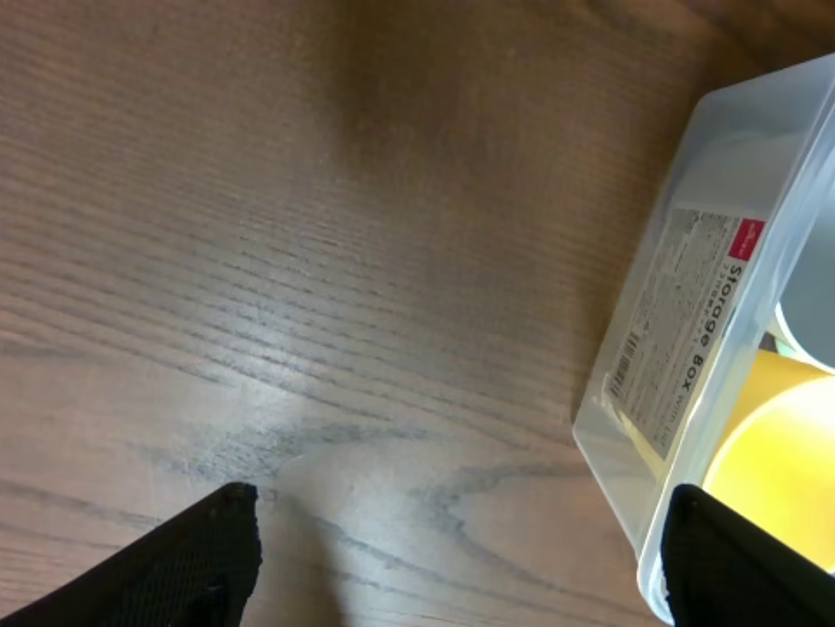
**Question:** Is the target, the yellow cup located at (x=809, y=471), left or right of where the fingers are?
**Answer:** The answer is right.

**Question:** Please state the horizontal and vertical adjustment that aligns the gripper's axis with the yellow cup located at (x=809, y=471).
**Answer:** You'd move 13 cm right and 7 cm down.

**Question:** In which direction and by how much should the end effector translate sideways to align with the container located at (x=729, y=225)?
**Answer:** It's 9 cm right.

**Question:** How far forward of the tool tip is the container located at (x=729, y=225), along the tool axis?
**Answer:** That'd be 10 cm.

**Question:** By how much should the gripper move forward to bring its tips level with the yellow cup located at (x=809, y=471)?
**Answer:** Estimated 9 cm.

